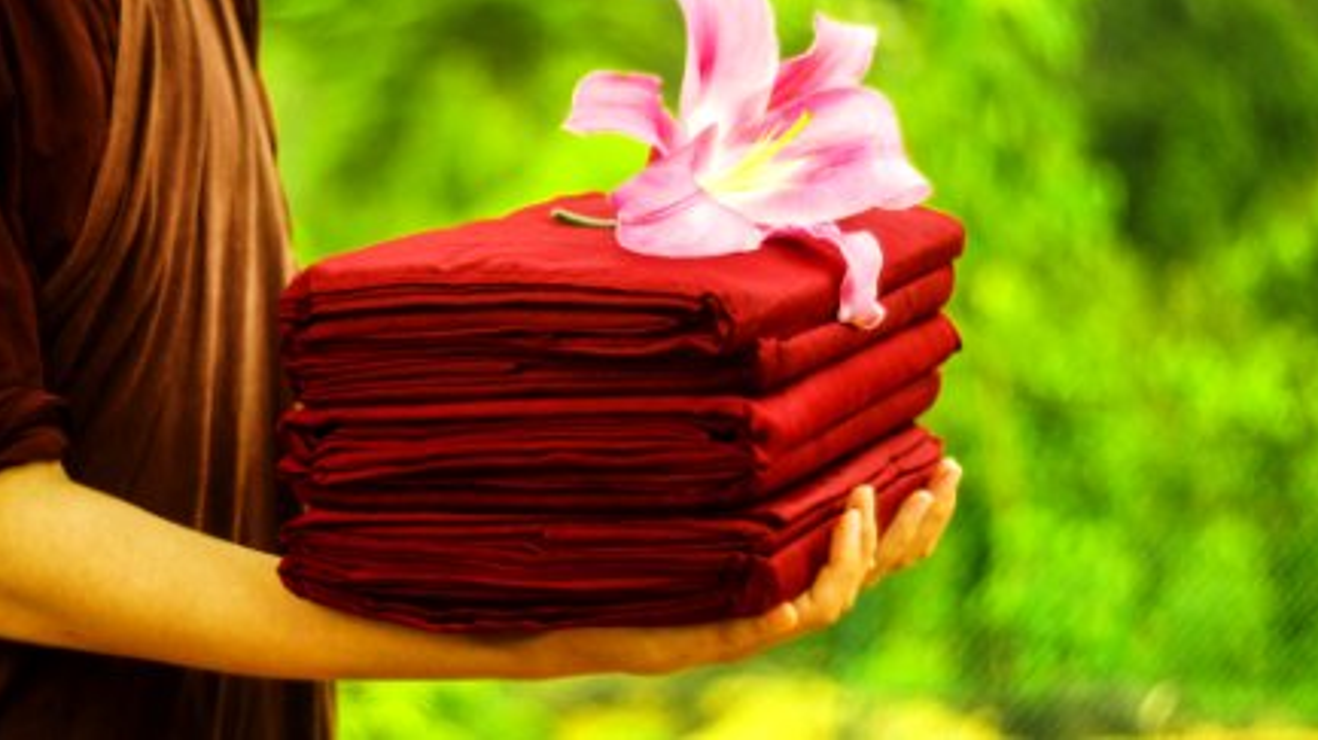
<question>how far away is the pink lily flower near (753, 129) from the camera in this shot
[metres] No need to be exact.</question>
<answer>It's about 1.63 metres away.</answer>
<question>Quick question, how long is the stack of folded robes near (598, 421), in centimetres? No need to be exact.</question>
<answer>It measures roughly 27 centimetres.</answer>
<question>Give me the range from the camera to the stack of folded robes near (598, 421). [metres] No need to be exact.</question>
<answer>Close to 1.53 metres.</answer>
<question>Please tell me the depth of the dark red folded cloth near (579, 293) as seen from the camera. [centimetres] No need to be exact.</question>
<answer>About 152 centimetres.</answer>
